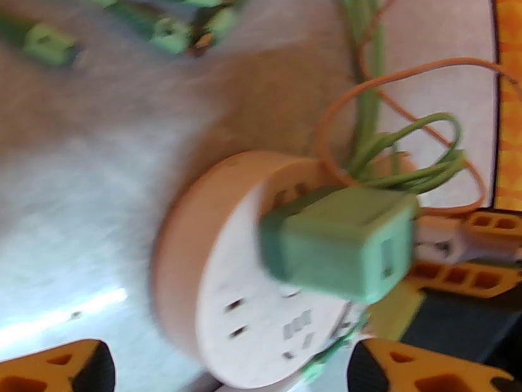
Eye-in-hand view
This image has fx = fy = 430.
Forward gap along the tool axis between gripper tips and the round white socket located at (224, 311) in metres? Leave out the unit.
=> 0.04
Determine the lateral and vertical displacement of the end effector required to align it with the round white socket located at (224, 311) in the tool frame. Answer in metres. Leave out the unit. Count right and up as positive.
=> 0.01, -0.03
